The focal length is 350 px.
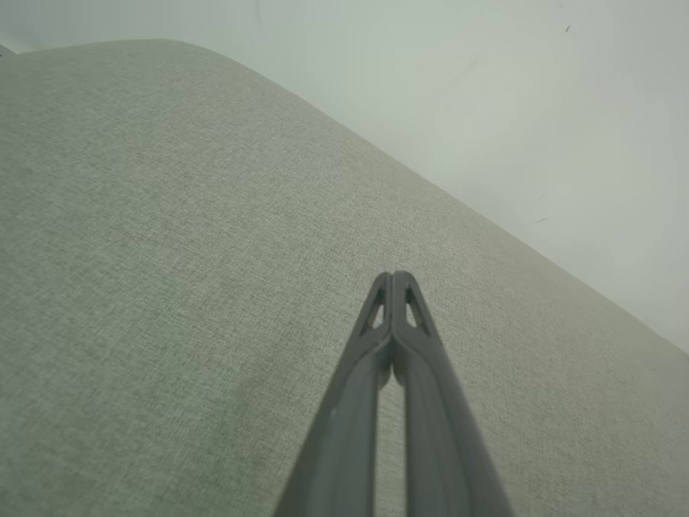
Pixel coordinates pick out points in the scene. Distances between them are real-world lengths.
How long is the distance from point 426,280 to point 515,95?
0.421 m

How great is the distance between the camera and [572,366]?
27.4 centimetres

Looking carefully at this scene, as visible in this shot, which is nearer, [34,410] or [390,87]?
[34,410]

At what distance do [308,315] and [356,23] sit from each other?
1.659 feet

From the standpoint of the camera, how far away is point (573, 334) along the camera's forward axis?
31.4 centimetres

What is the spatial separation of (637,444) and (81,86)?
51.3 centimetres

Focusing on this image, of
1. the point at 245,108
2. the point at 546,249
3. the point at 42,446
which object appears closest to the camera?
the point at 42,446

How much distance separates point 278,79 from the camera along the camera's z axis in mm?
596

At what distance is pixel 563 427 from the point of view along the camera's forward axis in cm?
22.2

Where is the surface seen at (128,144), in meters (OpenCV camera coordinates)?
(-0.139, -0.074, 0.242)

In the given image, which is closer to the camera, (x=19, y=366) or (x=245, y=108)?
(x=19, y=366)

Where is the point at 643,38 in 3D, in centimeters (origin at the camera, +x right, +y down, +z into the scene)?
(42.1, -31.5, 43.5)

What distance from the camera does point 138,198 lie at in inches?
8.34

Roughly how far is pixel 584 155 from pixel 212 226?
0.588 m

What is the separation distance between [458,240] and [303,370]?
224 mm

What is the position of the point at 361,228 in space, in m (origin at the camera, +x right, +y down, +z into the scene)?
(0.014, -0.024, 0.277)

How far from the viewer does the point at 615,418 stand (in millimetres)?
251

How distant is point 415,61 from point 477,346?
0.470 metres

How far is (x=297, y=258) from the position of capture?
227mm

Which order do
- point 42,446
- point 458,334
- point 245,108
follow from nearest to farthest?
point 42,446 → point 458,334 → point 245,108

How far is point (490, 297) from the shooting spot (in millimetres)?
288

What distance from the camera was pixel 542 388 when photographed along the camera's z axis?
239mm

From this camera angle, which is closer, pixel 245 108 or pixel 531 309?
pixel 531 309
